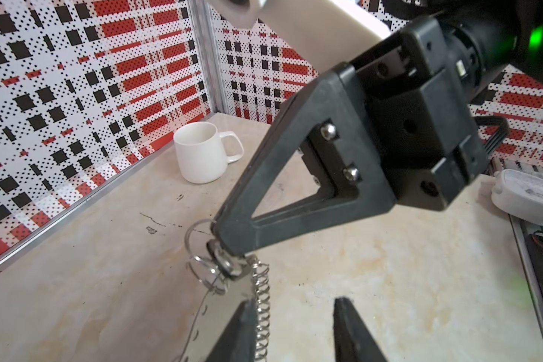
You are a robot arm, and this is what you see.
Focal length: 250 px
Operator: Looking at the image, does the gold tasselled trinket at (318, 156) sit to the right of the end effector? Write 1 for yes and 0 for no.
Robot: Not in this picture
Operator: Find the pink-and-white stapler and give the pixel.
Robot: Not visible
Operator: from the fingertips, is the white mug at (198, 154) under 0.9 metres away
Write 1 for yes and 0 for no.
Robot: 1
